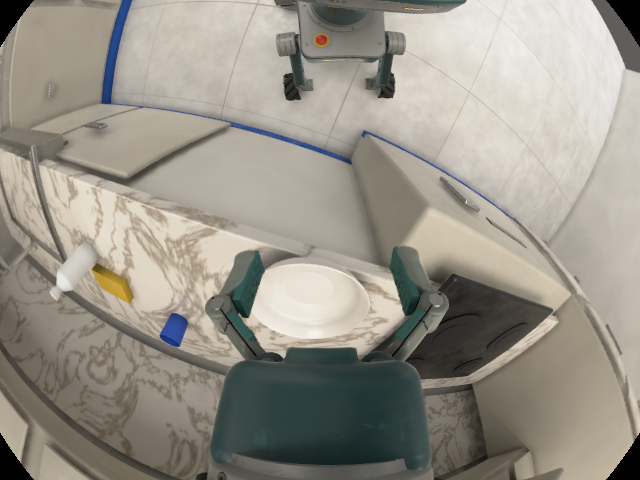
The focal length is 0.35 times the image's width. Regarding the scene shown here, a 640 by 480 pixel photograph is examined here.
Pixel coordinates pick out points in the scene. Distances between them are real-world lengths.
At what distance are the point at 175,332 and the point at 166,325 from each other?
0.036 metres

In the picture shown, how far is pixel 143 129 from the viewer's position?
58.1 cm

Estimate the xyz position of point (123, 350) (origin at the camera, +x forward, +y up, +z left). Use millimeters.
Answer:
(673, -516, 917)

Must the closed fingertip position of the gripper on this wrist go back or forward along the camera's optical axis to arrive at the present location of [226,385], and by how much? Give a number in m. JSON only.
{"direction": "back", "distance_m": 0.071}

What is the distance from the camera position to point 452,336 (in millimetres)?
502

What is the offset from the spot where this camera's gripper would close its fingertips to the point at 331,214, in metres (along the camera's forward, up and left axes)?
(0.478, 0.078, -0.027)

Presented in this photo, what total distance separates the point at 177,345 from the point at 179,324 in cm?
6.9

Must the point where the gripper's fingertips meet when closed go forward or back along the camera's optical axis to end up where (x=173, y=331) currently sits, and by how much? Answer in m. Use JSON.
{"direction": "forward", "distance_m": 0.368}

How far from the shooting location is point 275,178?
65.3cm

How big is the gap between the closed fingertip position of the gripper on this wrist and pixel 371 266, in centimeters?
32.6

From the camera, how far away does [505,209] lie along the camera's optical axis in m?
1.260

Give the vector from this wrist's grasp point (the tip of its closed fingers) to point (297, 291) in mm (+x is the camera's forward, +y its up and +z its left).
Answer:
(309, -90, 47)

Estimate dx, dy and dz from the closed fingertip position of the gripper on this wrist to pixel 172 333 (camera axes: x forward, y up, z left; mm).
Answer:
(362, -243, 402)

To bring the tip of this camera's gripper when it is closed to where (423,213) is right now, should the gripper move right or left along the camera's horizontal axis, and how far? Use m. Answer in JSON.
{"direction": "right", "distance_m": 0.190}

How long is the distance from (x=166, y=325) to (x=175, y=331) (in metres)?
0.034

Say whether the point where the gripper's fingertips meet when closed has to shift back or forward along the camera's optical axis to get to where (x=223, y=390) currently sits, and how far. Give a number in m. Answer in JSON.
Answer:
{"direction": "back", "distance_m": 0.071}

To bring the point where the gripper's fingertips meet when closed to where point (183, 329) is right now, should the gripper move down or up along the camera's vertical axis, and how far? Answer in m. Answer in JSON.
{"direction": "down", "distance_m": 0.243}

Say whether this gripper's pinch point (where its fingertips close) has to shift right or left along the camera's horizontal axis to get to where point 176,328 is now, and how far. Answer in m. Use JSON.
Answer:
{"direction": "left", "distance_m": 0.399}

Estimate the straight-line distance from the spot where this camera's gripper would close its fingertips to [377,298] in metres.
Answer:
0.364

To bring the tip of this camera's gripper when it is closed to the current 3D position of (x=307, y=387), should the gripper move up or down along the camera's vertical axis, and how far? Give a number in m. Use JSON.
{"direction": "down", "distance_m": 0.027}
